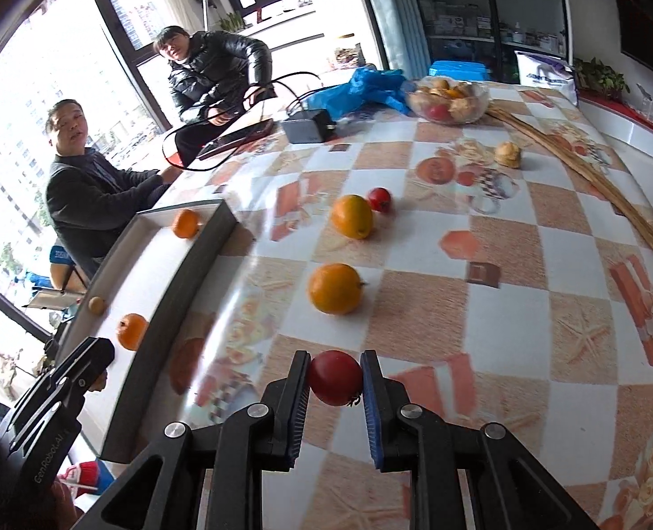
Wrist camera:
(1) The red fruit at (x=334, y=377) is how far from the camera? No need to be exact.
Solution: ~99mm.
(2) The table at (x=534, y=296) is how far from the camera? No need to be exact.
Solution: ~150mm.
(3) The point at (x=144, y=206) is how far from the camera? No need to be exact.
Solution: ~780mm.
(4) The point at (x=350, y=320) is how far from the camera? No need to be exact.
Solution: ~184mm.
